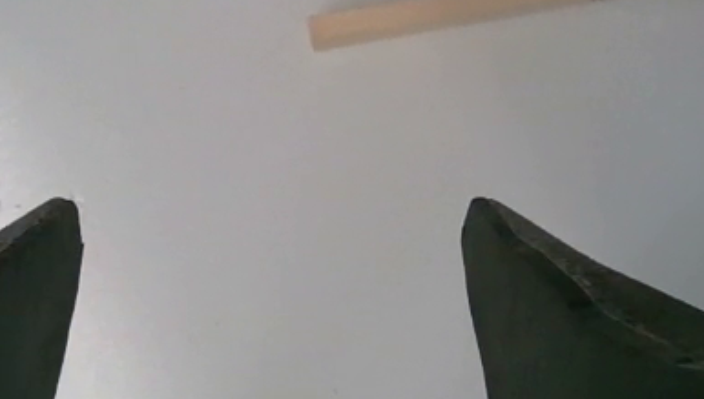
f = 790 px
(1) What's farther from the viewpoint: pixel [701, 345] or pixel [55, 6]?
Solution: Ranking pixel [701, 345] and pixel [55, 6] by depth, the farther comes out as pixel [55, 6].
(2) Give me the depth of pixel [245, 277]. In millimetres, please.
Solution: Pixel [245, 277] has a depth from the camera of 370 mm.
(3) In this picture, how far from the camera is pixel [646, 122] in millimetres?
Solution: The z-distance from the camera to pixel [646, 122] is 375 mm.
(4) Tell me if pixel [668, 201] is nearer to the camera than 700 mm.
Solution: yes
(5) How far does the camera sit from pixel [420, 166] in millimetres?
Solution: The distance from the camera to pixel [420, 166] comes out to 372 mm.
(6) Along the viewing direction, how far away is pixel [668, 270] in millimetres?
Solution: Relative to the camera, pixel [668, 270] sits at a depth of 374 mm.
(7) Estimate how far pixel [646, 122] lies from pixel [420, 166] in the physical scene. In millimetres, please.
Solution: Going straight from pixel [420, 166] to pixel [646, 122] covers 106 mm.
